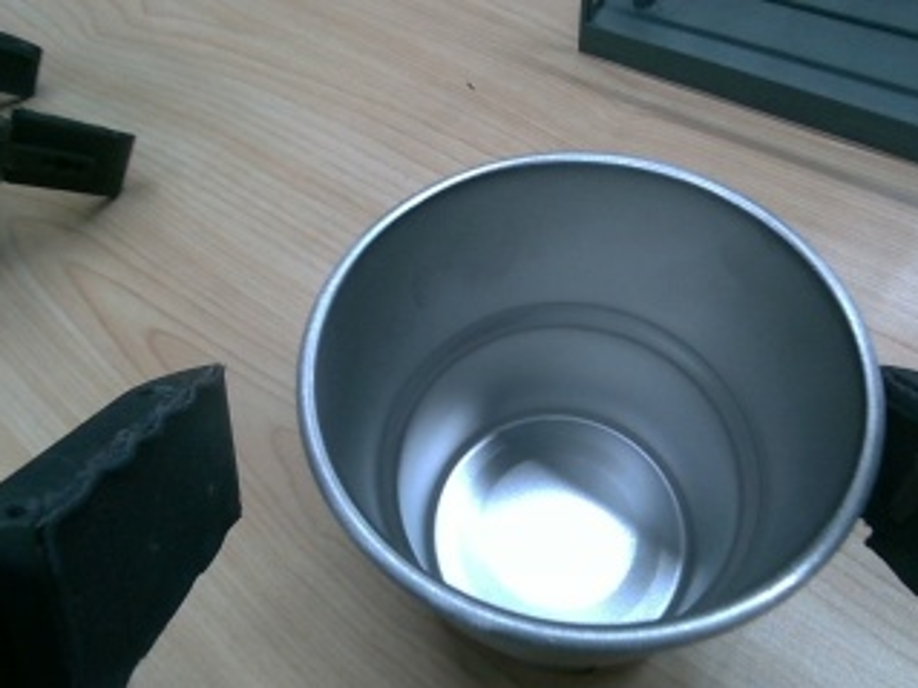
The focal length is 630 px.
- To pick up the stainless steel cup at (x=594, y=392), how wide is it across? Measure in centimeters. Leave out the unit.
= 7.4
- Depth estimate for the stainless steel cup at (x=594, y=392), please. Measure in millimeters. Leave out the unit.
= 155
